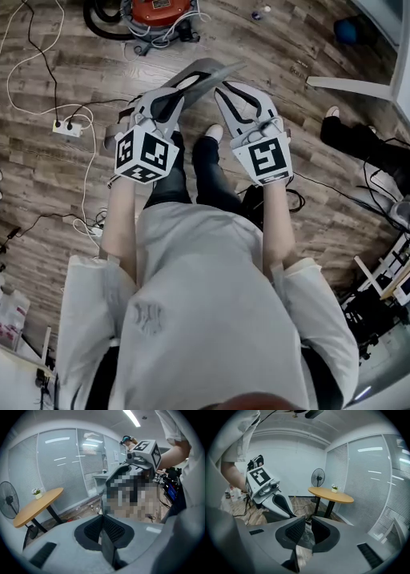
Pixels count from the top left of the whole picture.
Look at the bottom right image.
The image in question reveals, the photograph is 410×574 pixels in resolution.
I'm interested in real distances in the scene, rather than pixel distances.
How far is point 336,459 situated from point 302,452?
4.359 ft

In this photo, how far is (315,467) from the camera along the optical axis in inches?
76.33

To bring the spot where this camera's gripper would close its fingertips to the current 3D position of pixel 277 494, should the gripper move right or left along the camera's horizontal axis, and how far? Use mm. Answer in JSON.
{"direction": "left", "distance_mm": 105}

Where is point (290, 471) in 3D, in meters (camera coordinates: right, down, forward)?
(-0.719, -0.816, 1.743)

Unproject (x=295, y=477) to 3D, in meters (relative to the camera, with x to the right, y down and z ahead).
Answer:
(-0.548, -0.596, 1.873)

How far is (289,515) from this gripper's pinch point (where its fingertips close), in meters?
0.07

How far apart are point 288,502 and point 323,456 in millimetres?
2520

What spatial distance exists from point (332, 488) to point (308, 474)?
129.1cm

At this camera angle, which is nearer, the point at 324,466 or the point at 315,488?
the point at 315,488

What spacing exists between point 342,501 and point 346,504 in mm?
872

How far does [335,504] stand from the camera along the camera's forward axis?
148.8cm

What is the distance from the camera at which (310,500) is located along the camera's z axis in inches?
81.50

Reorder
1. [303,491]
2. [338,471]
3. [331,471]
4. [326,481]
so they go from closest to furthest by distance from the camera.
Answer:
[338,471], [331,471], [326,481], [303,491]

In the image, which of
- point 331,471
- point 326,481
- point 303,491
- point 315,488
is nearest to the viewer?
point 315,488

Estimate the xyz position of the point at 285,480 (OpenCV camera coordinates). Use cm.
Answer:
(-91.6, -47.4, 180.5)

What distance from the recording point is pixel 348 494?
105.4 cm

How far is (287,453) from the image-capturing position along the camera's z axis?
1.47 meters

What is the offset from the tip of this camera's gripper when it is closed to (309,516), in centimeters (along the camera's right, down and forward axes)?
(3.2, 43.3, 82.0)

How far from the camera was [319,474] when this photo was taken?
5.923ft

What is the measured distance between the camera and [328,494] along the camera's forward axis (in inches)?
29.54

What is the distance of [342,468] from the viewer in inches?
47.06

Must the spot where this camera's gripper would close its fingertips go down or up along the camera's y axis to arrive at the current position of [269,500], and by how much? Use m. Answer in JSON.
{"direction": "up", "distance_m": 0.027}

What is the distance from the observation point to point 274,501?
13.1 cm

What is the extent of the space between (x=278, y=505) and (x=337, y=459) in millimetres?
1966

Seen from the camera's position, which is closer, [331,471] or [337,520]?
[337,520]

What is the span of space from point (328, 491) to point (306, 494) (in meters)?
1.40

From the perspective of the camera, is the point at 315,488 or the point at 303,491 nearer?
the point at 315,488
